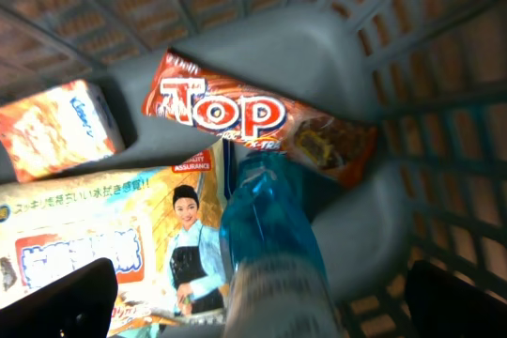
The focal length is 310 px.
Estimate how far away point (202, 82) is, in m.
0.21
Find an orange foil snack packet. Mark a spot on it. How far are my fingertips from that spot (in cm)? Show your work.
Where the fingertips would meet: pixel (256, 277), depth: about 9.5 cm
Orange foil snack packet: pixel (197, 97), depth: about 21.7 cm
Forward = object depth - fingertip depth = 21.7 - 9.5 = 12.2 cm
Right of the fingertips: about -4.3 cm
Down from the fingertips: about -8.5 cm
Distance = sqrt(forward^2 + right^2 + down^2) = sqrt(12.2^2 + (-4.3)^2 + (-8.5)^2) = 15.5 cm
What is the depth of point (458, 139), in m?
0.16
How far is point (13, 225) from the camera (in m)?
0.20
